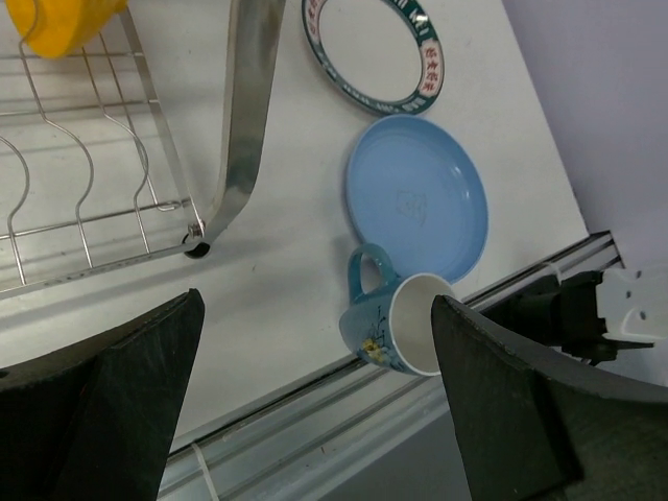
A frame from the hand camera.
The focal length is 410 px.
Which image direction, left or right, takes a centred tool toward the dish rack located at (96, 198)?

Left

Of left or right, which half of the picture lacks the part of the dish rack located at (96, 198)?

Right

